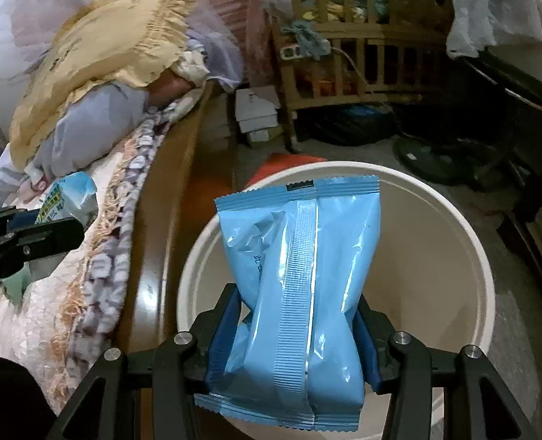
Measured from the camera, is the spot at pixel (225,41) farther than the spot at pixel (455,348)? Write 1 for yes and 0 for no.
1
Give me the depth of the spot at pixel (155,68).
Approx. 34.8 centimeters
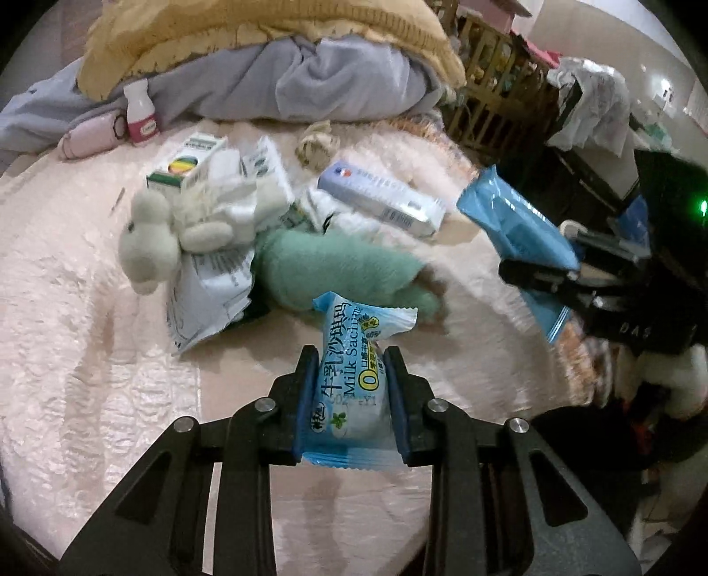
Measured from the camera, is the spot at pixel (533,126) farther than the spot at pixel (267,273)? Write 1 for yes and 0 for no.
1
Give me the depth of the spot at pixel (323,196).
Approx. 23.7 centimeters
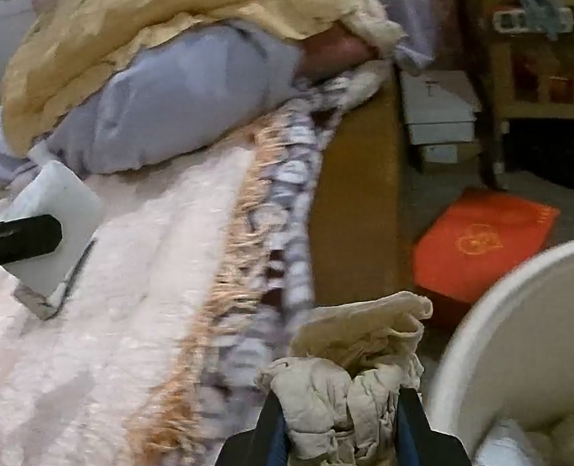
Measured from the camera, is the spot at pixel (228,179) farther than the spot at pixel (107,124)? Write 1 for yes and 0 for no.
0
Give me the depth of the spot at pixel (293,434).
Approx. 10.6 centimeters
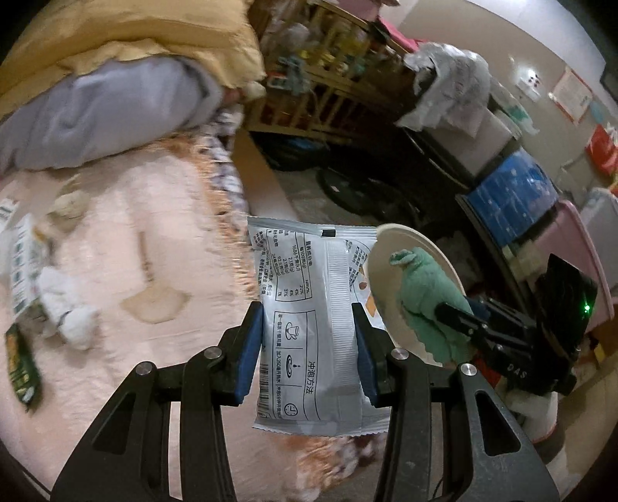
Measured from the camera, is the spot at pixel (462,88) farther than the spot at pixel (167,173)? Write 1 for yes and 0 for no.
1
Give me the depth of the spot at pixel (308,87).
Approx. 77.0 centimeters
